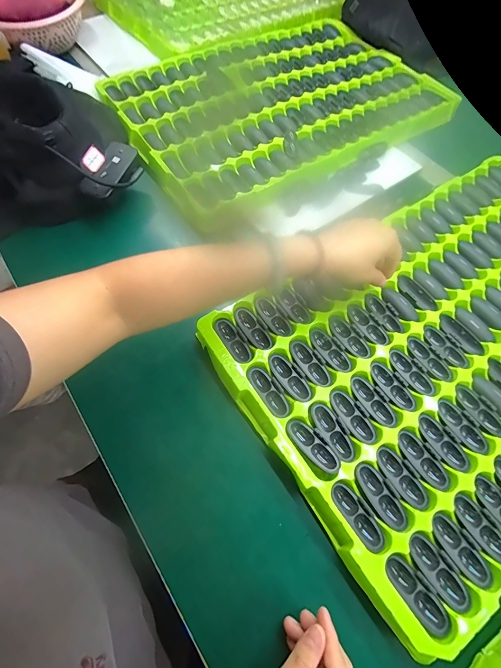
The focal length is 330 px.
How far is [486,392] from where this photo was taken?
1.256 ft

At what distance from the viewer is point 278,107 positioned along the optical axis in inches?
22.94

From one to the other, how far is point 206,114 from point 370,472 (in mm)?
635

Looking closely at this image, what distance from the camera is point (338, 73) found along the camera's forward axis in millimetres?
671

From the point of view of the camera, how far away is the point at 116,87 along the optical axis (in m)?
0.608

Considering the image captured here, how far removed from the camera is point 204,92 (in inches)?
24.87

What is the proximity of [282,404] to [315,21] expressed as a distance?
34.75 inches

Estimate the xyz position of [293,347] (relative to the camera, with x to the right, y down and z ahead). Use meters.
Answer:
(0.053, 0.016, 0.400)

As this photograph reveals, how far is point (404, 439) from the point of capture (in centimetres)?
35.7

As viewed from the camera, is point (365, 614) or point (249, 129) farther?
point (249, 129)

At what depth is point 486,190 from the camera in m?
0.527

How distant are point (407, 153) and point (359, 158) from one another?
0.100 metres

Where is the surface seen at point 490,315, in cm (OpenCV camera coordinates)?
(32.0, -2.4, 43.9)

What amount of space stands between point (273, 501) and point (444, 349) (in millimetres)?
279

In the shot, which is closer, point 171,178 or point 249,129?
point 171,178

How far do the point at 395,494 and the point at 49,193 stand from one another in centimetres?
58.2

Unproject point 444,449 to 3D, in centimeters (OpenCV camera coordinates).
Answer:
(21.0, 12.5, 35.5)

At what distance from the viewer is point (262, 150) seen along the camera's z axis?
1.758 feet

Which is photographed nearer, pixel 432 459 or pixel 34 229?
pixel 432 459

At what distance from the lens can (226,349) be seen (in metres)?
0.386

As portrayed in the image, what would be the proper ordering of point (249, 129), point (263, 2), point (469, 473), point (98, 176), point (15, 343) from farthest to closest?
point (263, 2), point (249, 129), point (98, 176), point (469, 473), point (15, 343)

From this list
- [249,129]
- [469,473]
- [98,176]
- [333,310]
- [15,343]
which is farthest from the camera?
[249,129]

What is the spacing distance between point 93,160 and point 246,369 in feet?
1.222
